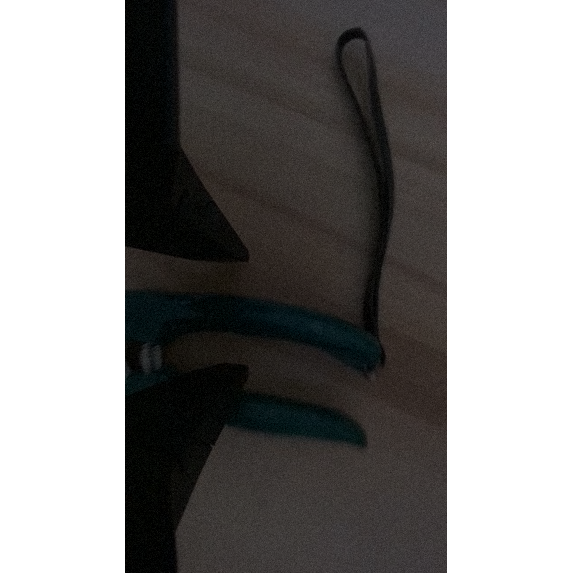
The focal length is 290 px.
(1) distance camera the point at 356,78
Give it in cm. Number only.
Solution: 10.6
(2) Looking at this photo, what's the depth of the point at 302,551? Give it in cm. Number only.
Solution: 11.8
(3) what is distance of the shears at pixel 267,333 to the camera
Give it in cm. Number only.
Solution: 9.7
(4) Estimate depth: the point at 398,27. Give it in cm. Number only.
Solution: 10.4
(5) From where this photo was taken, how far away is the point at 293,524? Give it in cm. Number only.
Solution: 11.7
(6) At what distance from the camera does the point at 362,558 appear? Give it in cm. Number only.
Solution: 11.7
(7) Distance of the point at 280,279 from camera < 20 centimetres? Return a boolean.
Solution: True
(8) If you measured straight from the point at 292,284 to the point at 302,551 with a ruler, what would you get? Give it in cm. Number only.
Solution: 11.0
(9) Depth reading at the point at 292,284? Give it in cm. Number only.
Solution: 11.1
